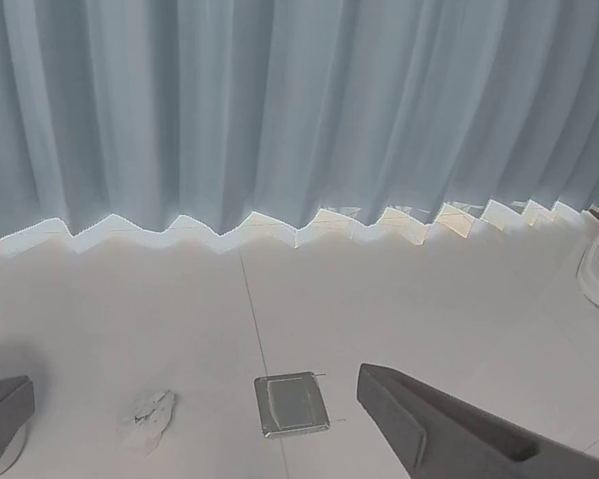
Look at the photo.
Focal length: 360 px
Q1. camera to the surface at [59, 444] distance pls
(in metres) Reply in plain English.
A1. In camera coordinates, the surface at [59, 444] has a depth of 0.453m.

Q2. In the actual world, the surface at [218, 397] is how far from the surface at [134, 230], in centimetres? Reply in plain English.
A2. Measured in 3D, the distance from the surface at [218, 397] to the surface at [134, 230] is 51.9cm.

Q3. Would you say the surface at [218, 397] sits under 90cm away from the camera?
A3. Yes

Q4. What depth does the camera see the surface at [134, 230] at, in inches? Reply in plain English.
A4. Measured from the camera, the surface at [134, 230] is 35.0in away.

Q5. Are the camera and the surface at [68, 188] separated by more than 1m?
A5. No

